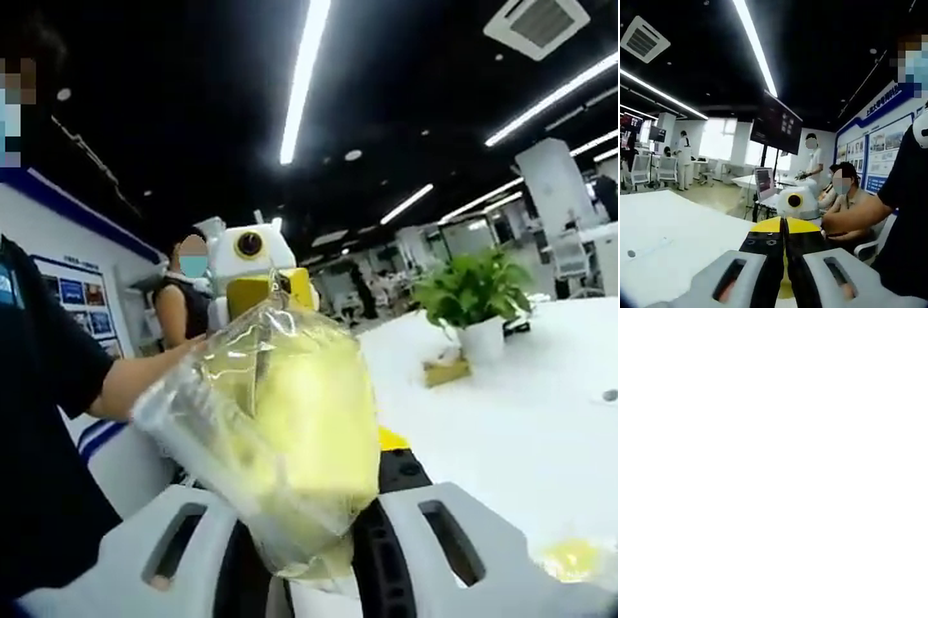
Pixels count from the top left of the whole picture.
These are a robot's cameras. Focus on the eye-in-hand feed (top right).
From this vantage point, how far off is pixel [859, 110]? Answer in a sentence.
The range from the camera to pixel [859, 110] is 2.66 metres.
Compare the depth of pixel [772, 164] and pixel [846, 139]; which is closer to the camera? Answer in a sentence.
Pixel [772, 164] and pixel [846, 139] differ in depth, and the closer of them is pixel [846, 139].
Guess how far pixel [829, 143] is from the lens. Answer in a sentence.
From the viewpoint of this photo, pixel [829, 143] is 4.53 metres away.
Is pixel [690, 214] nearer to the point the photo was taken from than pixel [687, 197]? Write 1 for yes and 0 for no.
1
